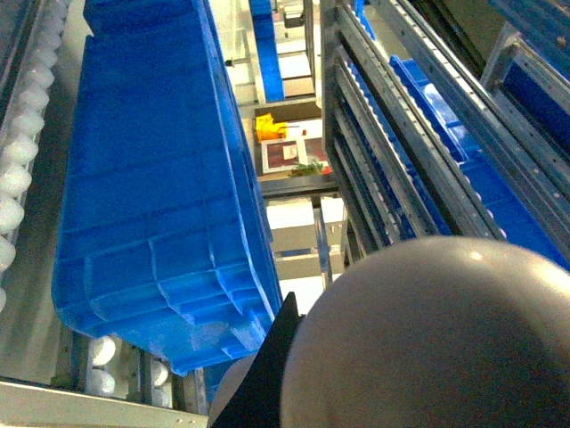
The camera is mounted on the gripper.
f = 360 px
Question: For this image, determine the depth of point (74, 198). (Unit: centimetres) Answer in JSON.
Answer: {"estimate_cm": 33}

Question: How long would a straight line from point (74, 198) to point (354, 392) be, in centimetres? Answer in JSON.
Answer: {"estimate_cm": 34}

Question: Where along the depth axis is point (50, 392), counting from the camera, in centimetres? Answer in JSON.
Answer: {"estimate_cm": 25}

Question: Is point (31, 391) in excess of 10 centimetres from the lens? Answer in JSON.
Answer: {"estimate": true}

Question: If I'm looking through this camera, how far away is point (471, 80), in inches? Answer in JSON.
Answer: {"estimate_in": 22}

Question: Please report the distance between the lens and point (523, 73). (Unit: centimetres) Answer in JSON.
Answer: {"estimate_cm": 109}

